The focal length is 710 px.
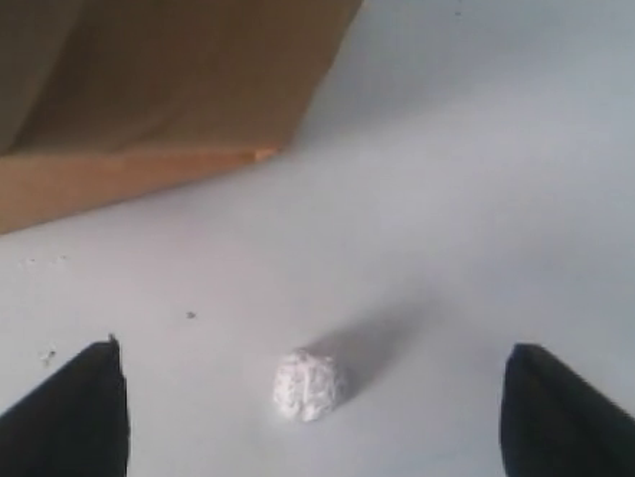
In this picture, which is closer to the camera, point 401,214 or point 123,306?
point 123,306

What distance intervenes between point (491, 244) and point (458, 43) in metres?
0.094

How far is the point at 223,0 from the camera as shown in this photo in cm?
11.4

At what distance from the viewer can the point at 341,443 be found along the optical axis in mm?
180

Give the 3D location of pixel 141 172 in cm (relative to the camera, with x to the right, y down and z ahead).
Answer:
(-4.7, -1.8, 18.7)

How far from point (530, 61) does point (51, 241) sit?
18.9 cm

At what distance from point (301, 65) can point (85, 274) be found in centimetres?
8.4

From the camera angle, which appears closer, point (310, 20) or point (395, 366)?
point (310, 20)

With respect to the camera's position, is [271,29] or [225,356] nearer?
[271,29]

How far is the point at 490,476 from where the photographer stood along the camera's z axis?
18.2 centimetres

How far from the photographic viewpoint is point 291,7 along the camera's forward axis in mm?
140

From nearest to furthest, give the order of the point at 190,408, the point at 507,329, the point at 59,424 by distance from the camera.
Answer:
the point at 59,424 < the point at 190,408 < the point at 507,329

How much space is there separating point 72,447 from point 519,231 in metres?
0.167

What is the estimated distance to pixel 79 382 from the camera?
0.100 meters

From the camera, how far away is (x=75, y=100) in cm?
9.2

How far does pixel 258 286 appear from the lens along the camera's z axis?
20.1cm

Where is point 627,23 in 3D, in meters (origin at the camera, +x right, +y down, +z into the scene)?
(0.131, -0.091, 0.299)

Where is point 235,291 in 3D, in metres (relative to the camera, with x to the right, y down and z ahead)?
(-0.023, 0.015, 0.199)

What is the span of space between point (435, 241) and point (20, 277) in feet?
0.394

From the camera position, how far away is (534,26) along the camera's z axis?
28.9 cm

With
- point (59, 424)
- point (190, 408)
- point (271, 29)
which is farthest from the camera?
point (190, 408)

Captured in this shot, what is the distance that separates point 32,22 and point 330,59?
0.119 meters

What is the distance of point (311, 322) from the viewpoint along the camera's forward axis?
0.648 ft
